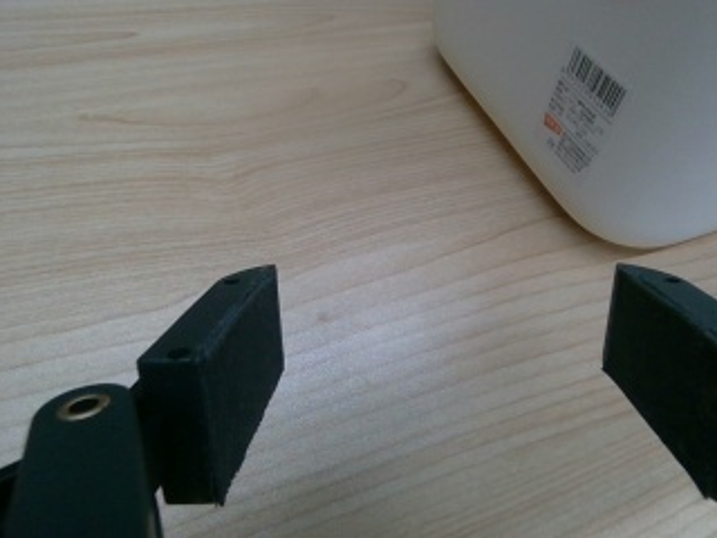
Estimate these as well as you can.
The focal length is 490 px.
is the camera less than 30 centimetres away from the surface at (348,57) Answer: Yes.
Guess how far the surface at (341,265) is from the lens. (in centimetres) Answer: 17.2 centimetres.
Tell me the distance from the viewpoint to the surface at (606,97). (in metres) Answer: 0.145 metres.
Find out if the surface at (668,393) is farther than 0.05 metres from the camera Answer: Yes.
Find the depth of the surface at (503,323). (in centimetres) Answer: 16.3 centimetres.
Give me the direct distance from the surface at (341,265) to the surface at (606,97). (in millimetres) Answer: 101 millimetres.
